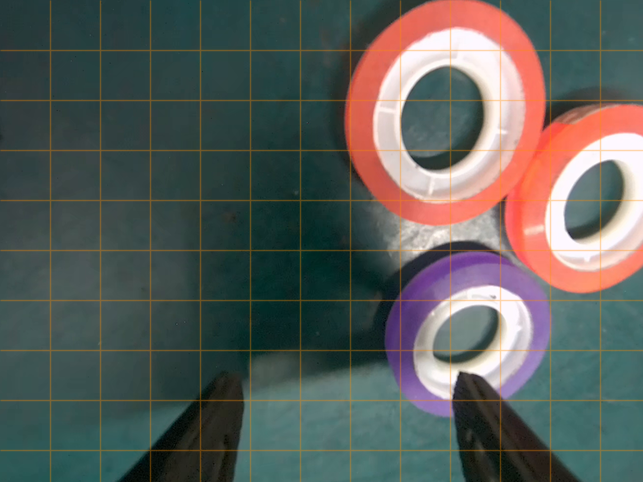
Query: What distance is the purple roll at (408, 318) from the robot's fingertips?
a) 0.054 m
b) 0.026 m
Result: b)
